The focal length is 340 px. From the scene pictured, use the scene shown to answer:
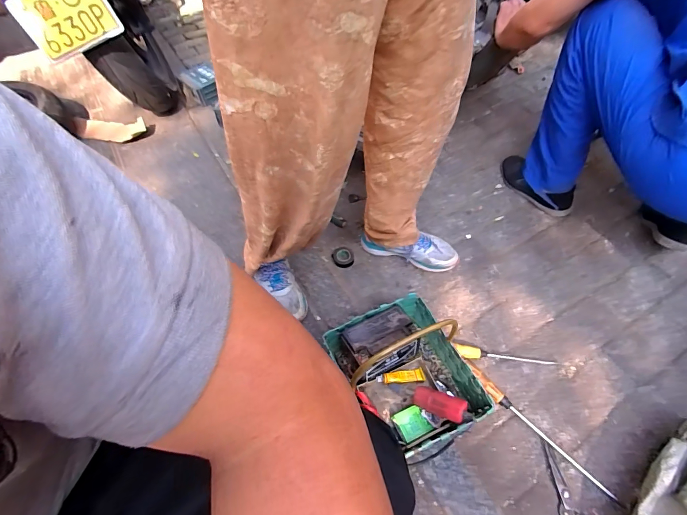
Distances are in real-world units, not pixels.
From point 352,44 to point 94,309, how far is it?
0.367 m

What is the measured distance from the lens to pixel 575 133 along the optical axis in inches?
33.47

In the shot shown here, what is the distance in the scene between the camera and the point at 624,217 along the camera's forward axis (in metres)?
0.997

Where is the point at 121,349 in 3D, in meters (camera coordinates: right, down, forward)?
(-0.089, 0.037, 0.136)

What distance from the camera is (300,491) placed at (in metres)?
0.153

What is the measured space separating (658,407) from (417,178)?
69.8 centimetres

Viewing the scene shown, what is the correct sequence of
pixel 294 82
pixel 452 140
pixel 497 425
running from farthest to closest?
pixel 452 140, pixel 497 425, pixel 294 82

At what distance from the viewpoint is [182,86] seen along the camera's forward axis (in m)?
1.487

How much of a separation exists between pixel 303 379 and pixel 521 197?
3.585ft

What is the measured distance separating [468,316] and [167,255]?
811mm

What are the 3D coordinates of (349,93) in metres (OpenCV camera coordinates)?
(0.007, -0.204, 0.421)

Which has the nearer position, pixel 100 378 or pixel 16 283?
pixel 16 283

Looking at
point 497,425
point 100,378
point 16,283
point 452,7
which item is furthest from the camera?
point 497,425

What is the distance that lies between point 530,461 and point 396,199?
0.595 meters

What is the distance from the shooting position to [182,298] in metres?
0.149

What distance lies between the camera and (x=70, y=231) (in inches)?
4.95

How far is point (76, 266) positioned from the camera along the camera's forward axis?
12.7 cm

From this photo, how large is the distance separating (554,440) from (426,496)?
0.931ft

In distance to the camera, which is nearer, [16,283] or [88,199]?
[16,283]

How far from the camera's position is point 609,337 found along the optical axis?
2.608 ft

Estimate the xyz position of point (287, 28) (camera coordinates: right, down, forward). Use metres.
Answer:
(-0.061, -0.247, 0.366)

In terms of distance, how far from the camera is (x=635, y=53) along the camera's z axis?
0.682 m

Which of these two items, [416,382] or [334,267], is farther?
[334,267]
